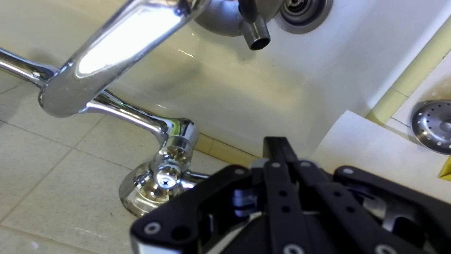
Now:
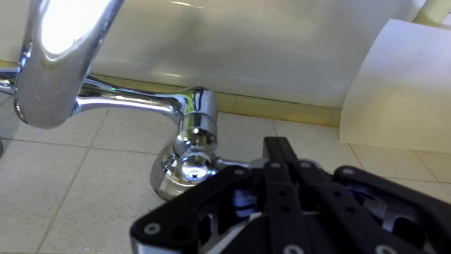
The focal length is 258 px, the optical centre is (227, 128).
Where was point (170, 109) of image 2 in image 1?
[159, 130]
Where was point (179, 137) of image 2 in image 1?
[159, 151]
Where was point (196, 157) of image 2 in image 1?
[171, 168]
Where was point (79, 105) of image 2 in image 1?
[87, 107]
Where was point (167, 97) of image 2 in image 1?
[159, 120]
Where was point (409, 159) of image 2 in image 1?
hidden
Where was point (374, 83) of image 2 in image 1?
[329, 158]
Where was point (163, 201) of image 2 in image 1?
[126, 210]
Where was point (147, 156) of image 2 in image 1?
[122, 169]
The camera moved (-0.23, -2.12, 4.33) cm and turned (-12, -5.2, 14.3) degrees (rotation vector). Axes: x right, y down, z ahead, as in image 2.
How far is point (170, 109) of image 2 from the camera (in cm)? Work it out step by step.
In image 1: (159, 130)
Lens distortion: small
Without the rotation = (159, 130) rotated by (12, 5.2, -14.3) degrees = (178, 90)
Parallax in y = 90 - 109 = -19 px
Pixels from centre = 90 - 128 = -38 px
Depth = (focal length × move down - pixels from centre × move ahead) / parallax = (258 × (-2.12) - (-38) × 4.33) / (-19) = (-546.96 - (-164.54)) / (-19) = -382.42 / (-19) = 20.1 cm
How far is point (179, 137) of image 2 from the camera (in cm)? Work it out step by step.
In image 1: (159, 151)
Lens distortion: small
Without the rotation = (159, 151) rotated by (12, 5.2, -14.3) degrees = (184, 110)
Parallax in y = 110 - 137 = -27 px
Pixels from centre = 110 - 128 = -18 px
Depth = (focal length × move down - pixels from centre × move ahead) / parallax = (258 × (-2.12) - (-18) × 4.33) / (-27) = (-546.96 - (-77.94)) / (-27) = -469.02 / (-27) = 17.4 cm
